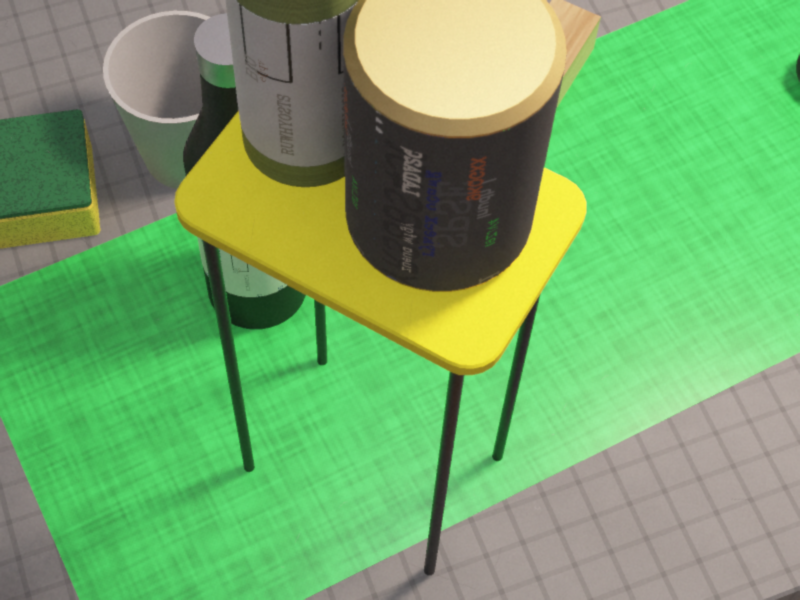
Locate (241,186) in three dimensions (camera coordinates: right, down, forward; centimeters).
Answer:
(-6.3, -4.5, 56.9)

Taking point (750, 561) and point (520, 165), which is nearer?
point (520, 165)

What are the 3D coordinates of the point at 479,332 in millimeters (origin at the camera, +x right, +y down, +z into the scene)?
(30, 12, 541)

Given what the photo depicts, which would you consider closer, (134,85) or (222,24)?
(222,24)

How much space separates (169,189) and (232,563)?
0.247 m

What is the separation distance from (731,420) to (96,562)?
14.44 inches

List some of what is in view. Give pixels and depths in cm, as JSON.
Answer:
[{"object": "can", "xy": [447, 134], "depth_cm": 45.4}]

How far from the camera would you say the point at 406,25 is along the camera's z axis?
1.544 ft

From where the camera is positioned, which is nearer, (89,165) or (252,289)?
(252,289)

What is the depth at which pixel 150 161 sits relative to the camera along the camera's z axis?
2.843ft

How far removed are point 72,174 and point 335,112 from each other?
0.359 m

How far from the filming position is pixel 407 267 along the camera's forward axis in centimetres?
53.2

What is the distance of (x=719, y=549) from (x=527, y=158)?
0.379 m

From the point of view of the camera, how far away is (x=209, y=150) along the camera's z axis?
22.73 inches

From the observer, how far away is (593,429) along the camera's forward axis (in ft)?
2.686

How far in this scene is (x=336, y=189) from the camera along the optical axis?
1.870ft

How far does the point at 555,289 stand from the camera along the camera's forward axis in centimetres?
86.3

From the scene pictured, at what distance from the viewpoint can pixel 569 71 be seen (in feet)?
2.989
